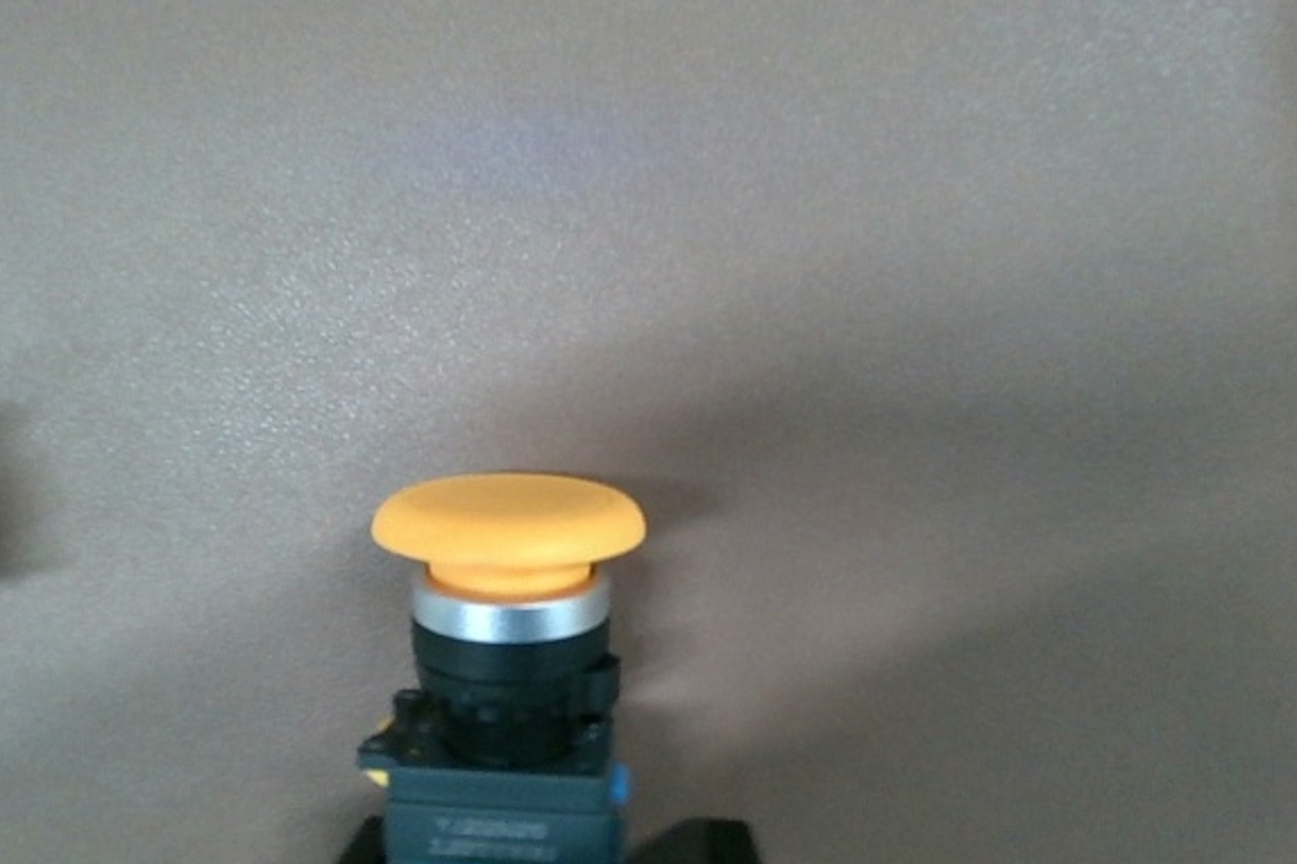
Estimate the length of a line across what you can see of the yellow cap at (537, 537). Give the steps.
Real span ~ 3.7 cm
Edges: (373, 537), (642, 537)
Span in pixels = 642 - 373 = 269 px
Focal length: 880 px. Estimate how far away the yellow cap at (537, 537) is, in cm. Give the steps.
Distance = focal length * real span / span in pixels = 880 * 3.7 / 269 = 12.1 cm
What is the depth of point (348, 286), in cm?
14.2
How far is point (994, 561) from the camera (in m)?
0.147
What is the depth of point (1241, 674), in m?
0.149
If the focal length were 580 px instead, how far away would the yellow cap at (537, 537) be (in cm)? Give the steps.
Distance = focal length * real span / span in pixels = 580 * 3.7 / 269 = 8.0 cm
